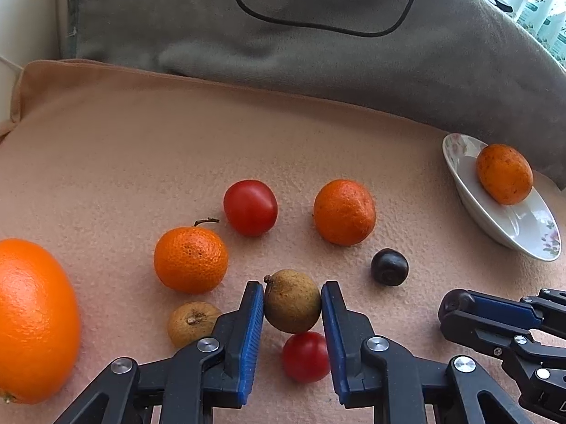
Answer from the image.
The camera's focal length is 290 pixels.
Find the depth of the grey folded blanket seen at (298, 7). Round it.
approx. 20 centimeters
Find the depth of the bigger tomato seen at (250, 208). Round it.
approx. 16 centimeters
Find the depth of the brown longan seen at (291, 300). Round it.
approx. 11 centimeters
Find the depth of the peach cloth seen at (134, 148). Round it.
approx. 19 centimeters
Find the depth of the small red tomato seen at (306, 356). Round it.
approx. 11 centimeters
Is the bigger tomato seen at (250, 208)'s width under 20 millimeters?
no
